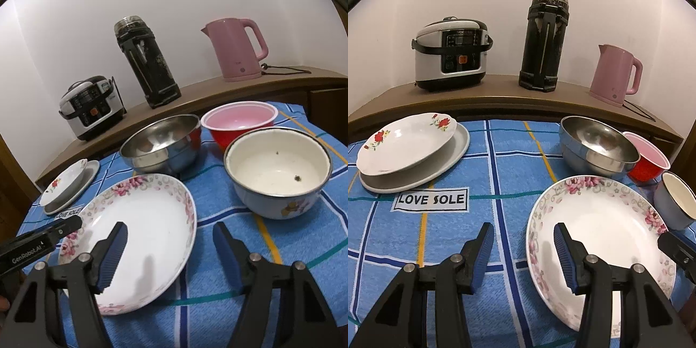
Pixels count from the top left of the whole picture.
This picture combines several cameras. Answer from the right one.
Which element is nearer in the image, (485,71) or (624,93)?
(485,71)

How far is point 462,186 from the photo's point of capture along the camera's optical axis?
0.606ft

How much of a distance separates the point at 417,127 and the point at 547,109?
0.284m

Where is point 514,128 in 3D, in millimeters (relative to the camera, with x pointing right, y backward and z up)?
(-13, -307, 88)

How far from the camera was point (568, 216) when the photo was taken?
162 millimetres

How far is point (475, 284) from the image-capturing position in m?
0.064

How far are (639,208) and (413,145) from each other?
0.350m

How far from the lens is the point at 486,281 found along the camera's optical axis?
0.110 m

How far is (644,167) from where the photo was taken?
21.9 cm

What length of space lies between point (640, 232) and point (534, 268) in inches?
5.76

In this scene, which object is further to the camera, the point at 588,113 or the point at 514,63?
the point at 514,63

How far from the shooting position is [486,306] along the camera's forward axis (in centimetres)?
9.3

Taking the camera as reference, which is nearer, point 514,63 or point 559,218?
point 559,218

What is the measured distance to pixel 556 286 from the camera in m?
0.104

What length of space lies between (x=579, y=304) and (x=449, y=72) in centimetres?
46.7

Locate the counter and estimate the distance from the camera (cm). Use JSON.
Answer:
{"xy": [435, 241], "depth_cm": 12.9}

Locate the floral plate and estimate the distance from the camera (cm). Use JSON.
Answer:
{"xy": [609, 233], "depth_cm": 15.3}

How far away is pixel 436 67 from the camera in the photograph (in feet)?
0.955

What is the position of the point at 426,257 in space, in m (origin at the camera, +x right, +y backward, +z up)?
(-0.086, -0.115, -0.073)
